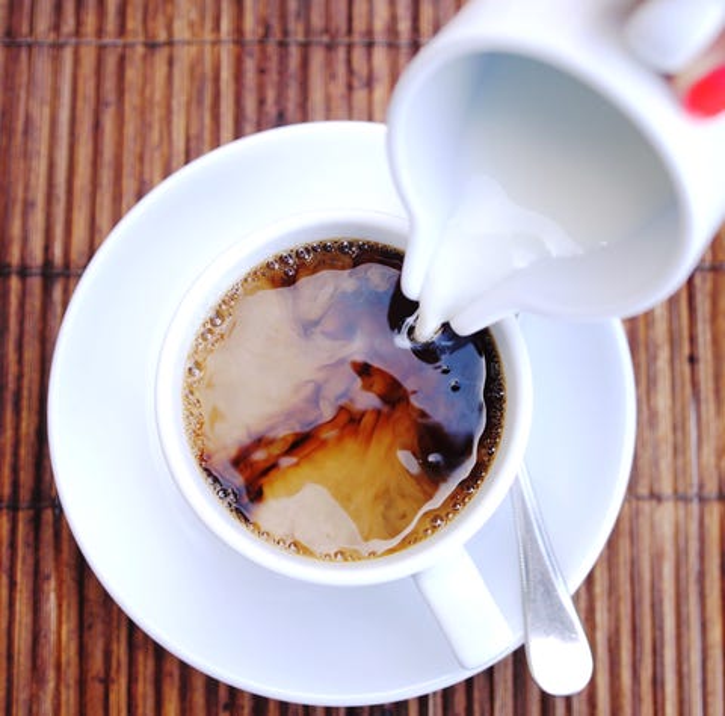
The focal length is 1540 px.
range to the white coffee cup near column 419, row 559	36.2 cm
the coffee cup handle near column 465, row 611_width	1.4 cm
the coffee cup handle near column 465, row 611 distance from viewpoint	35.6 cm
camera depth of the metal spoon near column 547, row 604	38.8 cm
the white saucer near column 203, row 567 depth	40.2 cm
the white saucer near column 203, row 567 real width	14.3 cm
